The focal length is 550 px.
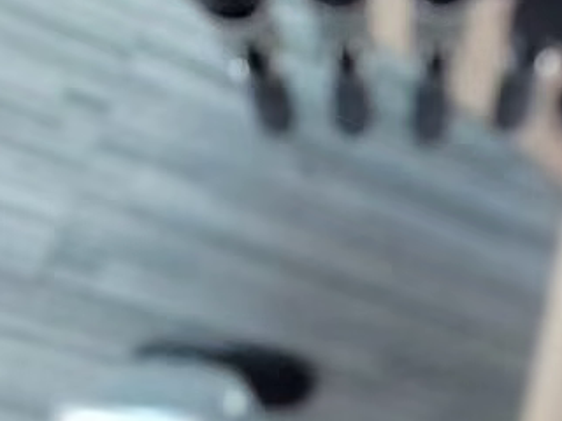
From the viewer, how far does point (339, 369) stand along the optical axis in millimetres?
686

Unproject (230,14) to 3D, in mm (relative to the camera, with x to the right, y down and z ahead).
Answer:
(-8, -36, 117)

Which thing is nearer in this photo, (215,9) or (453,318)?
(215,9)

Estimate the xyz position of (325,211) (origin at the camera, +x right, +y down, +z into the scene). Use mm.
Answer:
(56, 1, 702)

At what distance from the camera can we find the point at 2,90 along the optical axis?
69.4cm

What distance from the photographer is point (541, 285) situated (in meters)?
0.708

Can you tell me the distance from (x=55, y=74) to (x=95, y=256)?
198mm

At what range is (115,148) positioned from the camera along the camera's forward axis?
0.690 meters

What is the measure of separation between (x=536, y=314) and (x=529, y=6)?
0.700 m

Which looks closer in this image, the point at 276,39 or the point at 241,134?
the point at 276,39

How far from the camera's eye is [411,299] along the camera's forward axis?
0.700 m

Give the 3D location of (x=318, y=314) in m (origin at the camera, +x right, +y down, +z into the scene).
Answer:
(0.045, 0.130, 0.690)

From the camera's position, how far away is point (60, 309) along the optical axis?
0.660m

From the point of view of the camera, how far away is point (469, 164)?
72.1 cm

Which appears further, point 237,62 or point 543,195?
point 543,195

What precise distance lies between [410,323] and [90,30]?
492 millimetres

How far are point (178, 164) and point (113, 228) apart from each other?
0.102 m

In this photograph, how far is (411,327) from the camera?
69.7cm

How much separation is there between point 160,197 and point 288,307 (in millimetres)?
191

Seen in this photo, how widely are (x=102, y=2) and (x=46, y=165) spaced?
18.9 cm

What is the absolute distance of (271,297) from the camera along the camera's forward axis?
0.685 meters
